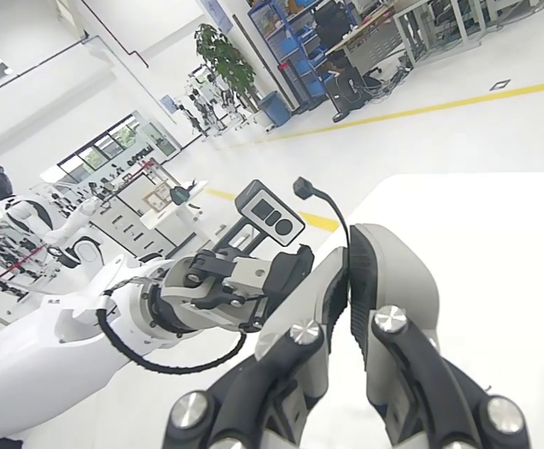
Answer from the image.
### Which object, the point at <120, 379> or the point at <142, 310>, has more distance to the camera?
point at <120, 379>

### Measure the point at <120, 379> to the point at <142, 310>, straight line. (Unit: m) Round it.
2.5

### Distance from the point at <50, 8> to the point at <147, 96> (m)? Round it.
1.7

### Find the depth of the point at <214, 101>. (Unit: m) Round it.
6.3

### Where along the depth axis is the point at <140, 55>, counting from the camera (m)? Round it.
6.5

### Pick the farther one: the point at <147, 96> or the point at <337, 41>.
point at <147, 96>

